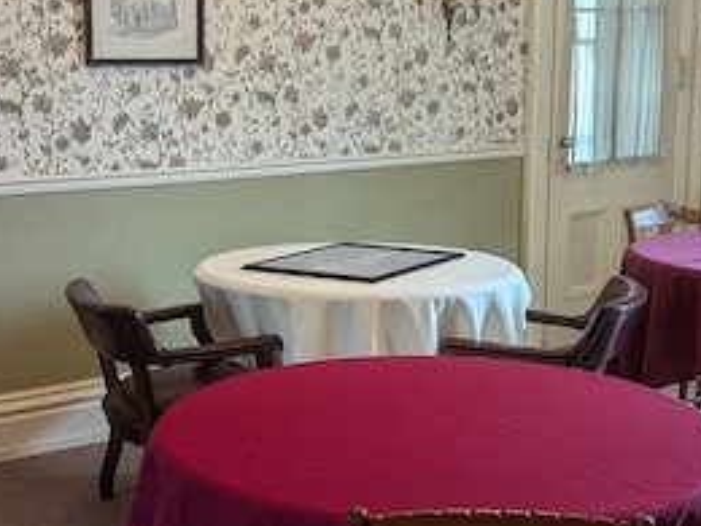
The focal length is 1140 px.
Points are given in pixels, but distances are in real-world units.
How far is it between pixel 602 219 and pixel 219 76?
2.24 meters

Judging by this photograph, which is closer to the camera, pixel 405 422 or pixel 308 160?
pixel 405 422

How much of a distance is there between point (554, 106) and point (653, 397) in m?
3.22

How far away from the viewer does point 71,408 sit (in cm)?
416

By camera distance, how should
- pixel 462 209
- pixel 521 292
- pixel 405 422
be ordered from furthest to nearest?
pixel 462 209 > pixel 521 292 > pixel 405 422

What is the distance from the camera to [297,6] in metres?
4.47

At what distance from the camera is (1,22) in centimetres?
382

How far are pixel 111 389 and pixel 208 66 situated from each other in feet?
4.57

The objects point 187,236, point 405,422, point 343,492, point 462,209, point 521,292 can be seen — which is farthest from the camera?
point 462,209

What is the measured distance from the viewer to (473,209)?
517 cm

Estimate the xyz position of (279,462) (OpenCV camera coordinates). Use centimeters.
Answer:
(-12, 33, 190)

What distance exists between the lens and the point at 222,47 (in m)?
4.31

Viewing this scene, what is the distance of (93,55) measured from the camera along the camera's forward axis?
4.01 metres

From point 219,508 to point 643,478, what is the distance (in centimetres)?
69

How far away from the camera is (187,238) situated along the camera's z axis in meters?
4.33

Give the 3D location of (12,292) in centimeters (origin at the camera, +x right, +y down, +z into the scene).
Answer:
(-120, 10, 398)

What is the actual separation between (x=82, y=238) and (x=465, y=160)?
5.96ft

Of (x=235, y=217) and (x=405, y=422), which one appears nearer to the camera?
(x=405, y=422)

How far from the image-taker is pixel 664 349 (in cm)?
361

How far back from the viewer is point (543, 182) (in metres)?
5.37

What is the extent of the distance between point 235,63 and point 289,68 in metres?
0.24

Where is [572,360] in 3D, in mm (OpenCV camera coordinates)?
(570, 250, 2982)

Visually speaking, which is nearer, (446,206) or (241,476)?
(241,476)
